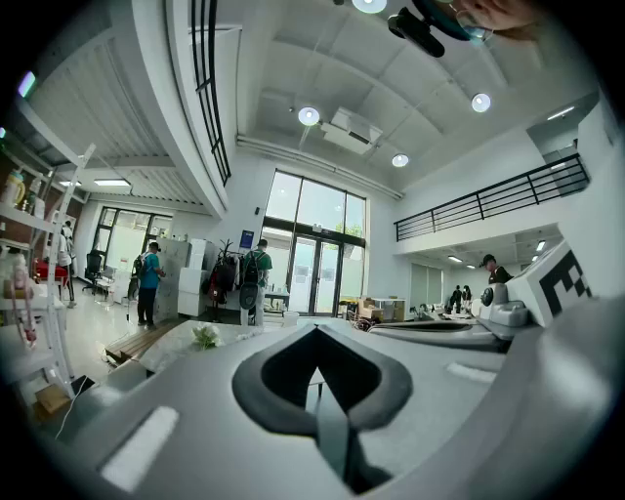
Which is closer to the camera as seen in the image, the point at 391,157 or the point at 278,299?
the point at 278,299

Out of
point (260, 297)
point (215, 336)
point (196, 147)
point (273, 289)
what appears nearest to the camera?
point (215, 336)

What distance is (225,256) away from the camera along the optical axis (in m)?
2.685

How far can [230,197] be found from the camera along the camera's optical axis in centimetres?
346.5

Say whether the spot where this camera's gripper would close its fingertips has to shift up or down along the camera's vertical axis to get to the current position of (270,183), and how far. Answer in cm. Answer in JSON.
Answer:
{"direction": "up", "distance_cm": 206.2}

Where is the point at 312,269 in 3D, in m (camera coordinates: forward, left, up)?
(4.276, 0.068, -0.480)

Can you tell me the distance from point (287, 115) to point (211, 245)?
168.08 inches

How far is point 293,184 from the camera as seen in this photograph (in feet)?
14.572

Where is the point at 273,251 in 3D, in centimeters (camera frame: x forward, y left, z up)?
(396.2, 110.5, 3.1)

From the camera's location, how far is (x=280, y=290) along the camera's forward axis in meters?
3.152

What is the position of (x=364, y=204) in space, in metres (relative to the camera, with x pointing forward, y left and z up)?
(5.267, -1.898, 1.815)

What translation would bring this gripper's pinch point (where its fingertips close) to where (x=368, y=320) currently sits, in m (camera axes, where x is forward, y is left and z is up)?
(1.755, -0.739, -0.887)

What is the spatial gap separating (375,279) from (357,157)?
14.544ft

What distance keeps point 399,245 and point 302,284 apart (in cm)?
363.9

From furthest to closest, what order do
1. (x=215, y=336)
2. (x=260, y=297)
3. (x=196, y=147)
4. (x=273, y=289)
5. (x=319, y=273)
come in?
(x=319, y=273) > (x=273, y=289) > (x=260, y=297) > (x=196, y=147) > (x=215, y=336)

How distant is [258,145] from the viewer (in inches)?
141.11

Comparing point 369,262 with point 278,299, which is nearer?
point 278,299

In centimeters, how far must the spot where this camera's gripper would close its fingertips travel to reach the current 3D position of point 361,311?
442.5

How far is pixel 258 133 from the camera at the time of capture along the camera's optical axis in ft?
12.351

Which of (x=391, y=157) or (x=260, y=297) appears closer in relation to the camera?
(x=260, y=297)

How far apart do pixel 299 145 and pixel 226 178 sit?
2.296m

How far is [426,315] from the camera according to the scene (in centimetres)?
448.0

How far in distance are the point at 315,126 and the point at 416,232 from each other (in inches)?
186.12

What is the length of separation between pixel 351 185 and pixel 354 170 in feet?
1.800

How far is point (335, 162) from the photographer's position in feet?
14.728

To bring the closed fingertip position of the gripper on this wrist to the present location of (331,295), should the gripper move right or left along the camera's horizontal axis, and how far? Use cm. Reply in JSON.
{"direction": "right", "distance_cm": 51.2}

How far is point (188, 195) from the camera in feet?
8.741
